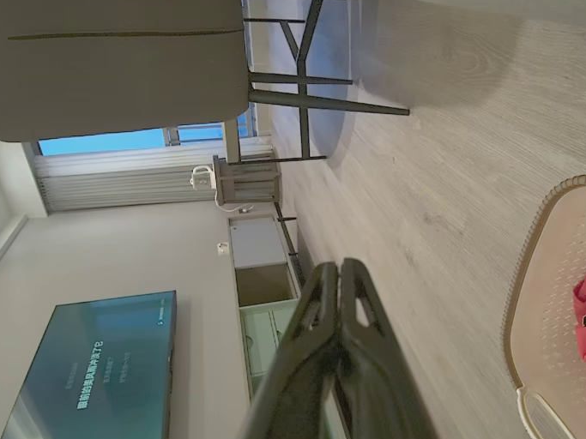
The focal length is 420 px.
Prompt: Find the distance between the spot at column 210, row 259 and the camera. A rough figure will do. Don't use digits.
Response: Three hundred fifteen centimetres

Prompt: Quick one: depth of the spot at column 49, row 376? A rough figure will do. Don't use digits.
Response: Two hundred twenty-two centimetres

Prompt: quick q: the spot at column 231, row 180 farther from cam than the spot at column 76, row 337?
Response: Yes

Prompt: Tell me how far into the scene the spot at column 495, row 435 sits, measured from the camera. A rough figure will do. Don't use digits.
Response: Eighty-two centimetres

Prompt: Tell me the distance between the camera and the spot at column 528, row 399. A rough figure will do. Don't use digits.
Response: Forty-eight centimetres

